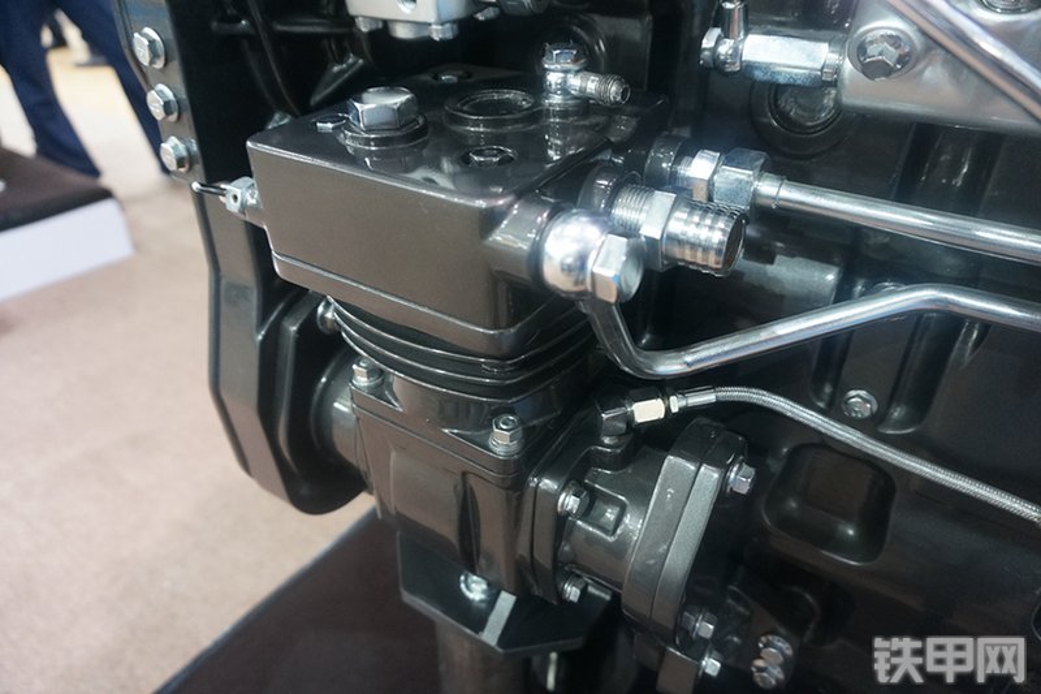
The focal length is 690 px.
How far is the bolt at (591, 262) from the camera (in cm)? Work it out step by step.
Edges: (537, 257), (642, 257)
Real span ≈ 3.9 cm
Span in pixels = 642 − 537 = 105 px
Distance = focal length × real span / span in pixels = 690 × 3.9 / 105 = 25.6 cm
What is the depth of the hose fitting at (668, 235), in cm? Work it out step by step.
Edges: (608, 213), (741, 252)
Real span ≈ 6.5 cm
Span in pixels = √((741 − 608)² + (252 − 213)²) = 139 px
Distance = focal length × real span / span in pixels = 690 × 6.5 / 139 = 32.3 cm
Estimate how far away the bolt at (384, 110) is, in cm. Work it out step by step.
Edges: (348, 113), (418, 105)
Real span ≈ 3.4 cm
Span in pixels = √((418 − 348)² + (113 − 105)²) = 70 px
Distance = focal length × real span / span in pixels = 690 × 3.4 / 70 = 33.5 cm
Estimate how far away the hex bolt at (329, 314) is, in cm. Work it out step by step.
Edges: (322, 299), (332, 334)
Real span ≈ 2.2 cm
Span in pixels = √((332 − 322)² + (334 − 299)²) = 36 px
Distance = focal length × real span / span in pixels = 690 × 2.2 / 36 = 42.2 cm
